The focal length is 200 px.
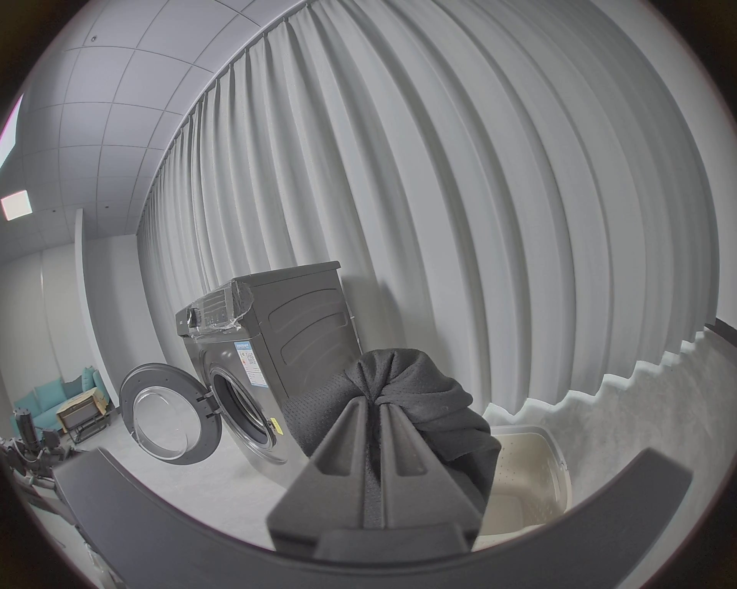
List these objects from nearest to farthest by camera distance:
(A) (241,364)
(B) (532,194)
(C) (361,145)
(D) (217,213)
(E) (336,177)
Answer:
(A) (241,364)
(B) (532,194)
(C) (361,145)
(E) (336,177)
(D) (217,213)

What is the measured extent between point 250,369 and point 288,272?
255 millimetres

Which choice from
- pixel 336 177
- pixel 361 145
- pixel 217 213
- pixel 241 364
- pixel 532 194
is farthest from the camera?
pixel 217 213

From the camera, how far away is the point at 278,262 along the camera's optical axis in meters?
1.002

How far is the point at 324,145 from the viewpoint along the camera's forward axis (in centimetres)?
77.7

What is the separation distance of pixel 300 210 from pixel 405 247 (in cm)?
53.6

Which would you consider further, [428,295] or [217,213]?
[217,213]

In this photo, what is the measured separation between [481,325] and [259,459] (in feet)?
3.451

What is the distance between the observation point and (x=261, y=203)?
0.960 meters

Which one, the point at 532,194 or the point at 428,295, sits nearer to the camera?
the point at 532,194

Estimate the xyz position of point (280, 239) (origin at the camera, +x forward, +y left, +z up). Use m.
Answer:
(0.999, 0.481, 0.289)

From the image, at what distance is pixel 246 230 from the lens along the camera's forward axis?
1050 mm

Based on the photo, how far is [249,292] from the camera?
1.253 feet

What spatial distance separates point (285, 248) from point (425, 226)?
72.5 cm

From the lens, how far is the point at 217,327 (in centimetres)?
39.4

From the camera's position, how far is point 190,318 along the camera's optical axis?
18.43 inches

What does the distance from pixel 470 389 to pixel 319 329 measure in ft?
2.286

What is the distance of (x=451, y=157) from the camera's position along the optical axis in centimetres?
61.0

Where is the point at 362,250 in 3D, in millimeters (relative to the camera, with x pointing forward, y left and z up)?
(864, 30, 190)

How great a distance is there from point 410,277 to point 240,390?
0.700 m

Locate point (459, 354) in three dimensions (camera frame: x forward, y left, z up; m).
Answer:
(0.781, -0.379, -0.258)

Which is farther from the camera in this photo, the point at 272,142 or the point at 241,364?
the point at 272,142

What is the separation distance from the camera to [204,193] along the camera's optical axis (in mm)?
1142
